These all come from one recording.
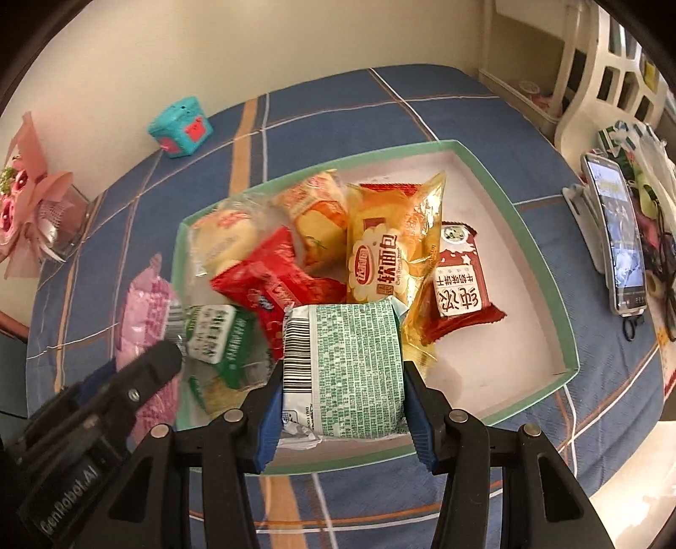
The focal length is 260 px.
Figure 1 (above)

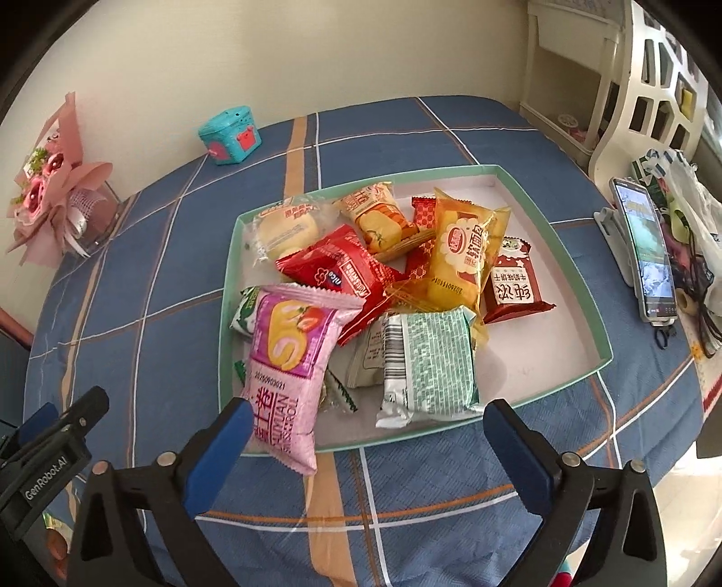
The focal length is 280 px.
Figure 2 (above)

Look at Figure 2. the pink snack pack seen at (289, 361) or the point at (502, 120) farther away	The point at (502, 120).
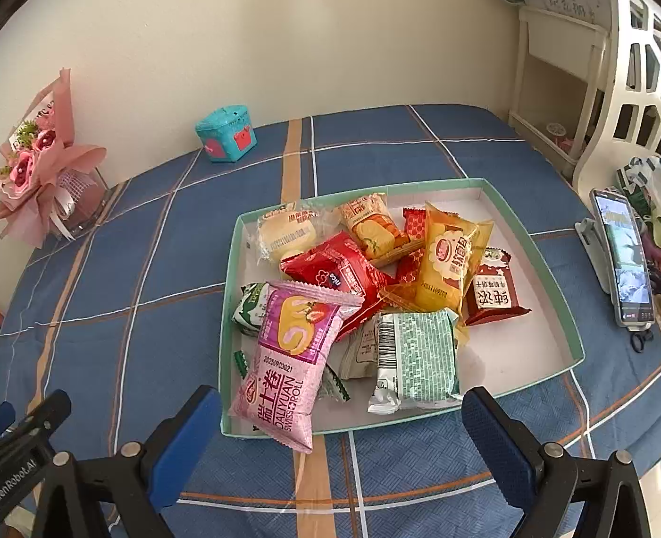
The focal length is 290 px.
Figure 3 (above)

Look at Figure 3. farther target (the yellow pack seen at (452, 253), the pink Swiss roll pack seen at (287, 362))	The yellow pack.
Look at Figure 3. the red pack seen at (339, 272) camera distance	8.6 inches.
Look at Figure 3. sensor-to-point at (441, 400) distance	6.2 inches.
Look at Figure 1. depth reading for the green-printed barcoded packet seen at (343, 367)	4.1 inches.
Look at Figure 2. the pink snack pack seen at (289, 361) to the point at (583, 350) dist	8.9 inches.
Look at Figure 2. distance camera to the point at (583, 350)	7.0 inches.
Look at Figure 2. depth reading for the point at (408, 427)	7.1 inches.
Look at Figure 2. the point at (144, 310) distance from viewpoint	10.4 inches.
